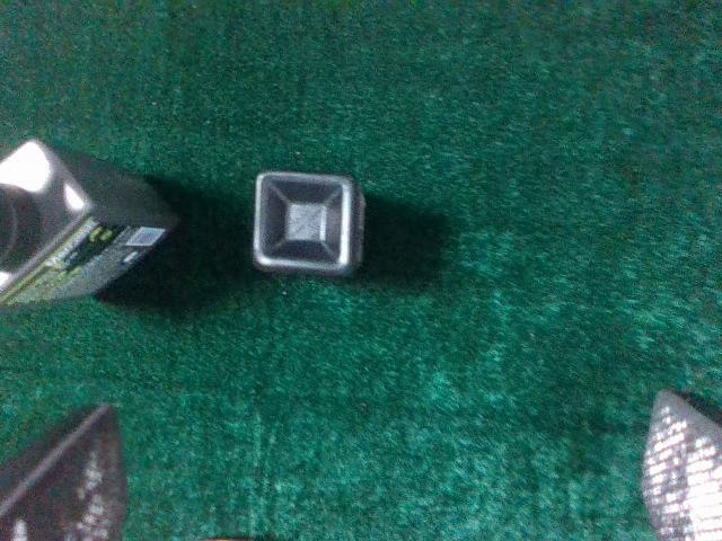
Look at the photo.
> Does the photo show a bottle? (yes/no)
yes
> Please give distance of point 128,426 from point 174,410. In centimeters, please.
2.5 cm
